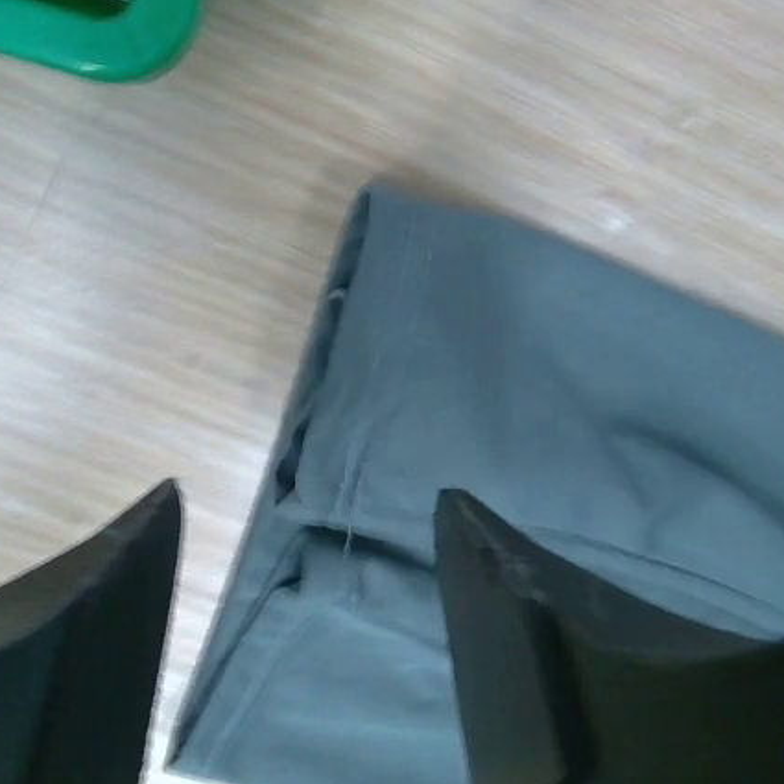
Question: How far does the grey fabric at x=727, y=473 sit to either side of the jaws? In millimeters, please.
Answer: 136 millimeters right

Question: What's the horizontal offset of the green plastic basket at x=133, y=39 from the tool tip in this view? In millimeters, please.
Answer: 35 millimeters left

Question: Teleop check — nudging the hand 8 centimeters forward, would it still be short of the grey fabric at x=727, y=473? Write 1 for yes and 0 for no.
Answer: 0

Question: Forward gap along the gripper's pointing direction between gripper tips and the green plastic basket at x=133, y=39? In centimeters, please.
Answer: Approx. 6.5 centimeters

